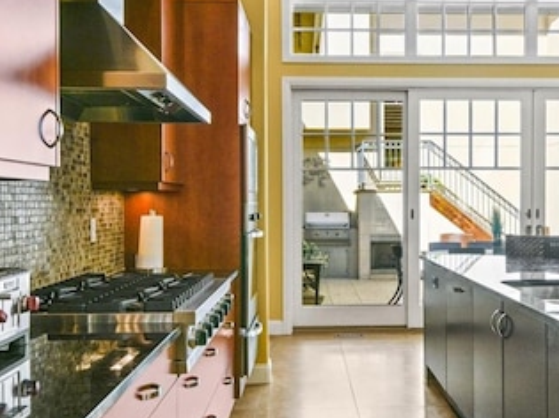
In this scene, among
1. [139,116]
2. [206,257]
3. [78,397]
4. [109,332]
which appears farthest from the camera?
[206,257]

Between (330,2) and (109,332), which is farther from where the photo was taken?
(330,2)

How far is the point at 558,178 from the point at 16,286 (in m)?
5.92

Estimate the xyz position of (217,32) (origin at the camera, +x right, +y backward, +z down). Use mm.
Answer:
(-352, -4009, -1023)

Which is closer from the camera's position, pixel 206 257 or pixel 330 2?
pixel 206 257

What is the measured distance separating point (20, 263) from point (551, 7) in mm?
5824

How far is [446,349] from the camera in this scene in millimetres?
3862

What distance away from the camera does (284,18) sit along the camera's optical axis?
654 centimetres

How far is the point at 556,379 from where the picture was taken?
2.05m

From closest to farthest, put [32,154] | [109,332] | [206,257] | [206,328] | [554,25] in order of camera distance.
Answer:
1. [32,154]
2. [109,332]
3. [206,328]
4. [206,257]
5. [554,25]

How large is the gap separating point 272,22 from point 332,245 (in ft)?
7.33

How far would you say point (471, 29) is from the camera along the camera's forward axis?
6551 mm

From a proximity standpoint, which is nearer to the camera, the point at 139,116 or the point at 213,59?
the point at 139,116

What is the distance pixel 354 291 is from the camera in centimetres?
668

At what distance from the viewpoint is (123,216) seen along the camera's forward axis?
3.88 meters

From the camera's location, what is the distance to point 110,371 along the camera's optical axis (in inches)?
60.6

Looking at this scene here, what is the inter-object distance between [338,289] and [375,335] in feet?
2.15

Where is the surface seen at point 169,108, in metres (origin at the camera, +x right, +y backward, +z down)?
(-0.44, -2.78, -0.40)

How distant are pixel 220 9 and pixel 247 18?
654 mm

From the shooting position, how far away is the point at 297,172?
6.56 meters

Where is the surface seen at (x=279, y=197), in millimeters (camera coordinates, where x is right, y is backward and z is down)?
(10, -6447, -105)

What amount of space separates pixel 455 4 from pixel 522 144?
1525 mm

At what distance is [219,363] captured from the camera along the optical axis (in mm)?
3062
